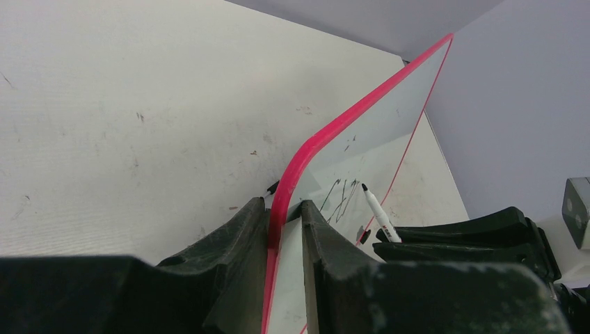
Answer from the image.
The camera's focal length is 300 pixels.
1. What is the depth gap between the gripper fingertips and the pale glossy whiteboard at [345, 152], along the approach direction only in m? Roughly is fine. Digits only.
0.04
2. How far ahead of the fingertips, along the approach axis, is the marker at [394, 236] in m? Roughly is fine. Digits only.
0.05
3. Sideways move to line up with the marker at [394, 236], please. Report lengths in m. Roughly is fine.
0.10 right
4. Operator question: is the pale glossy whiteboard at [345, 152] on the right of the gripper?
yes
